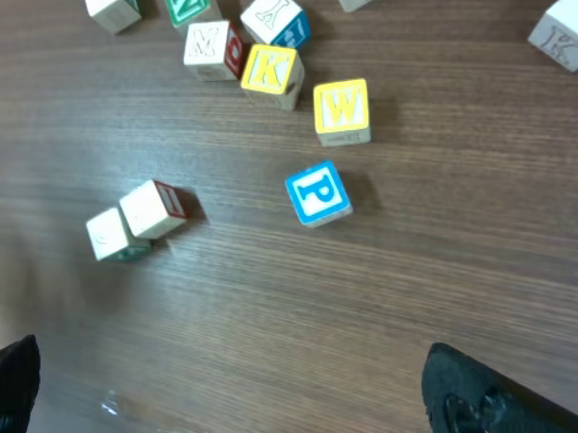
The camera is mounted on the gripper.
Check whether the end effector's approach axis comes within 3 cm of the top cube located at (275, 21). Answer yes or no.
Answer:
No.
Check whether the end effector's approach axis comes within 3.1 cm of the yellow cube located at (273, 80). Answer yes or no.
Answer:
No.
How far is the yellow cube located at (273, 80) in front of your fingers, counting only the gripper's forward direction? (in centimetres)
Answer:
18.7 cm.
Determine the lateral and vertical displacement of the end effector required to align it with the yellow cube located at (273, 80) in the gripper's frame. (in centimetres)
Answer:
Right by 2.4 cm, up by 4.6 cm.
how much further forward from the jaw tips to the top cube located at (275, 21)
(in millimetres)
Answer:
207 mm.
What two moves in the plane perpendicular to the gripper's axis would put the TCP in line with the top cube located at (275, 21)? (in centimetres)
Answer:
Right by 2.6 cm, up by 7.9 cm.
